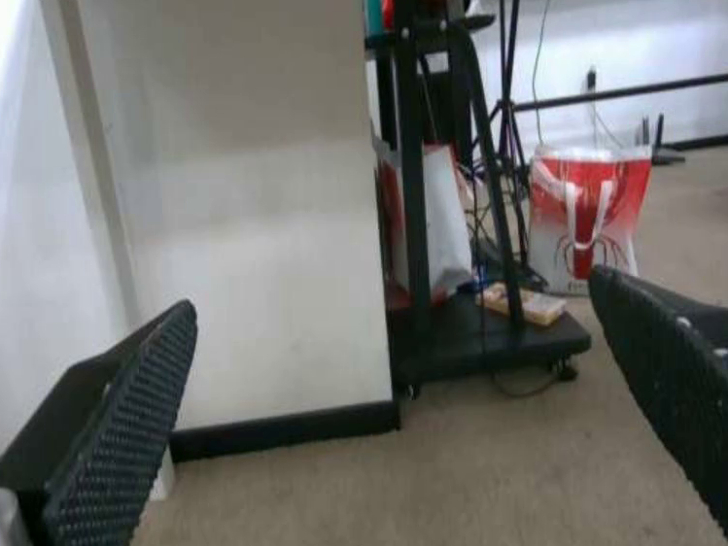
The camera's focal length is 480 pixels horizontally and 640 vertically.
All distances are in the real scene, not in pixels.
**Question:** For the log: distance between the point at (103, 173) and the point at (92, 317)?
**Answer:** A string stretched from the point at (103, 173) to the point at (92, 317) would measure 0.24m.

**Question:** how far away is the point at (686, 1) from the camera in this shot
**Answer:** Looking through the camera, the point at (686, 1) is about 2.84m away.

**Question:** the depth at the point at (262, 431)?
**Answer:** The camera sees the point at (262, 431) at a depth of 0.93m.

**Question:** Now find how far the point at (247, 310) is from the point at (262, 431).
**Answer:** The segment joining the point at (262, 431) and the point at (247, 310) has a length of 0.19m.

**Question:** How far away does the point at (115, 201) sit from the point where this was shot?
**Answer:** The camera sees the point at (115, 201) at a depth of 0.75m.

